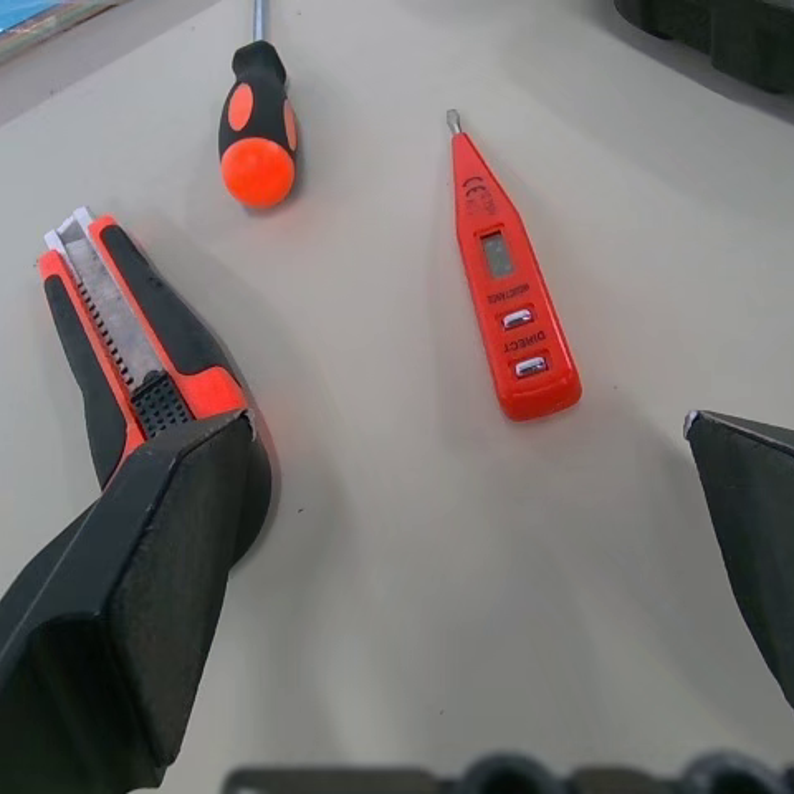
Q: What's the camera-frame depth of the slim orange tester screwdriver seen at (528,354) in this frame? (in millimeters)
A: ~131 mm.
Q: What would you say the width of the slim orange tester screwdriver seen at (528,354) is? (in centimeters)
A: ~1.5 cm.
